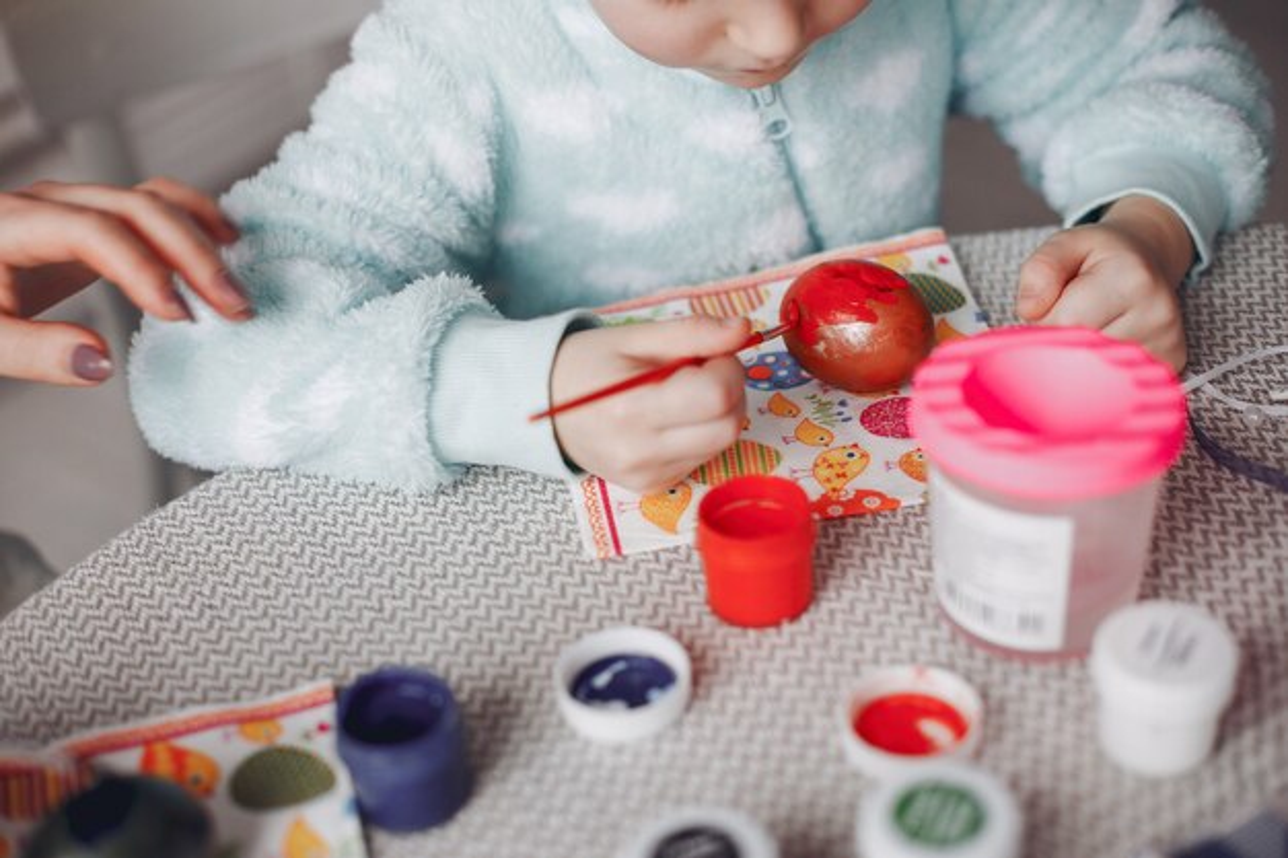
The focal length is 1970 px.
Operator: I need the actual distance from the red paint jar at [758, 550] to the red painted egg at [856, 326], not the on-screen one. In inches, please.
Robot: 4.9 in.
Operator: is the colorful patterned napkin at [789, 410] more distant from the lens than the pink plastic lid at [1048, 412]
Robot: Yep.
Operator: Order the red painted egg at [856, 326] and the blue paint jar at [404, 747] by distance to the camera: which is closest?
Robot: The blue paint jar.
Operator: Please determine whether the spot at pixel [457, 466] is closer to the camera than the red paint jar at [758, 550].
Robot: Nope.
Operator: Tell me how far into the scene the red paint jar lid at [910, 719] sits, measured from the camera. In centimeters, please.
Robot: 55.0 cm.
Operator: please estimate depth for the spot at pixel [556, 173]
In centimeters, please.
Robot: 78.9 cm.
